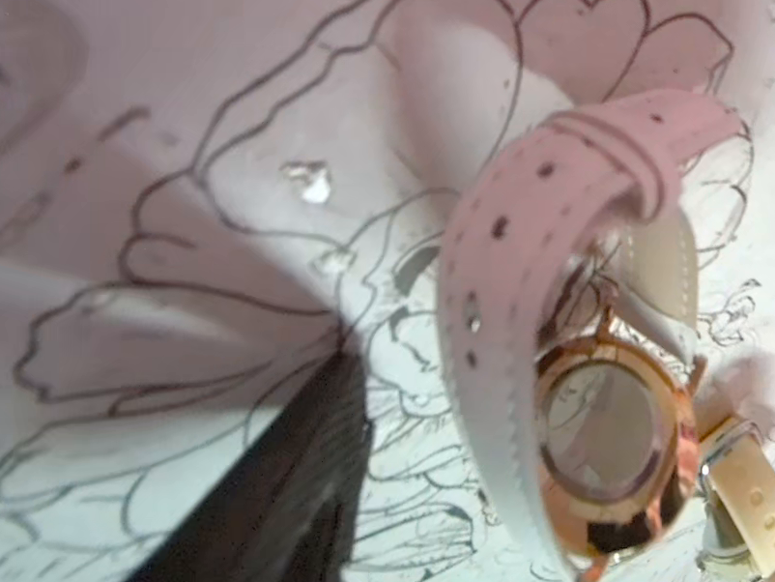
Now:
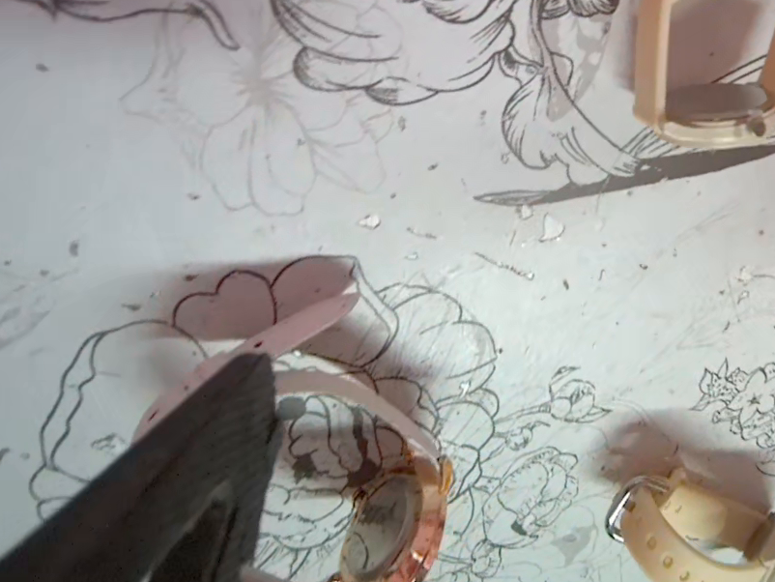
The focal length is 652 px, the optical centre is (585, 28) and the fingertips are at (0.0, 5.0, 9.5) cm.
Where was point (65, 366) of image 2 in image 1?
[337, 4]
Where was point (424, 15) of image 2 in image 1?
out of view
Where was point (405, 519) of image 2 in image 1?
[638, 425]
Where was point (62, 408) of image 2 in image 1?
[283, 79]
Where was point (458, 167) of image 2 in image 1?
out of view
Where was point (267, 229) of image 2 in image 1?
out of view
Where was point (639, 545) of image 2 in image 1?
[740, 498]
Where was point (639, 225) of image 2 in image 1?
out of view
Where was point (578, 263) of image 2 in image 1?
out of view
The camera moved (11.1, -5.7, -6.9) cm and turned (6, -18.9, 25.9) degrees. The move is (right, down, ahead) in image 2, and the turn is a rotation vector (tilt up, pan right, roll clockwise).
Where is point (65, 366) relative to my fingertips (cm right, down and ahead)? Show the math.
Same point in image 1: (337, 4)
Lens distortion: small
Corrected for the turn = (337, 4) rotated by (-6, 18.9, -25.9) degrees = (584, 128)
Shift in x = 584 - 65 = 519 px
Pixels from centre = 584 - 585 = -1 px
Depth = (focal length × move right - pixels from centre × move ahead) / shift = (652 × 11.1 - (-1) × (-6.9)) / 519 = (7237.2 - 6.9) / 519 = 7230.3 / 519 = 13.9 cm
Right of the camera ≈ -11.1 cm
Down from the camera ≈ 6.8 cm
From the fingertips = (right, down, depth) - fingertips = (-11.1, 6.8, 13.9) - (0.0, 5.0, 9.5) = (-11.1, 1.8, 4.4) cm
Would closing now pinch that exact spot? no
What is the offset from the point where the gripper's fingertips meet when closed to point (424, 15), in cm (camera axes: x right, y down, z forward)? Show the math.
Same point in image 1: out of view, so can't triangulate
Estimated depth ≈ 15.2 cm
Right of the camera = (x - centre x) × depth / focal length = (424 - 585) × 15.2 / 652 = -3.8 cm
Down from the camera = (y - centre y) × depth / focal length = (15 - 28) × 15.2 / 652 = -0.3 cm
From the fingertips = (right, down, depth) - fingertips = (-3.8, -0.3, 15.2) - (0.0, 5.0, 9.5) = (-3.8, -5.3, 5.7) cm
Would closing now pinch that exact spot? no
